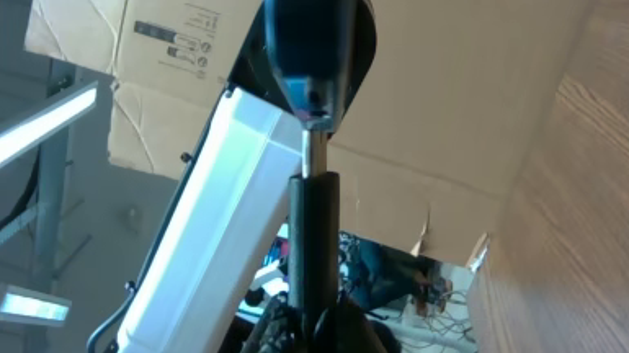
<question>Who is nearer to the camera, the spot at pixel 49,283 or the spot at pixel 219,74?
[a] the spot at pixel 49,283
[b] the spot at pixel 219,74</question>
<answer>[b] the spot at pixel 219,74</answer>
<question>What depth would a depth sensor at the camera report for the spot at pixel 588,98?
[a] 0.67 m
[b] 0.18 m
[c] 0.35 m</question>
<answer>[a] 0.67 m</answer>
<question>If I'm looking through this camera, how far away is the spot at pixel 115,275?
[a] 6.55 m
[b] 4.67 m
[c] 2.37 m
[d] 3.33 m</question>
<answer>[b] 4.67 m</answer>
